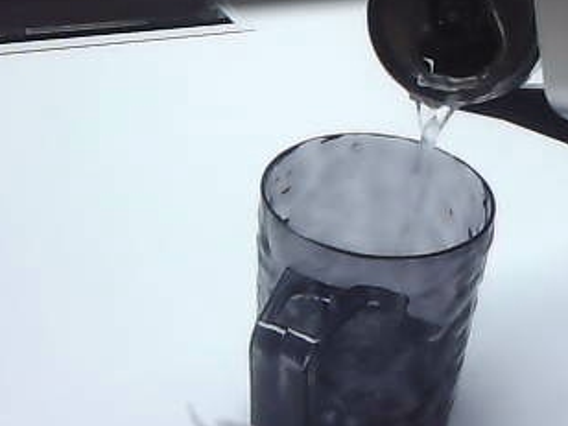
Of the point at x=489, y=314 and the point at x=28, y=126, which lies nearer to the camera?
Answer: point at x=489, y=314
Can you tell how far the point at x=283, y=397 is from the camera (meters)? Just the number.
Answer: 0.238
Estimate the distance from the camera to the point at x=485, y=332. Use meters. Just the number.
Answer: 0.357
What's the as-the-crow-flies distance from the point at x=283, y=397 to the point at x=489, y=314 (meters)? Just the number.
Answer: 0.158
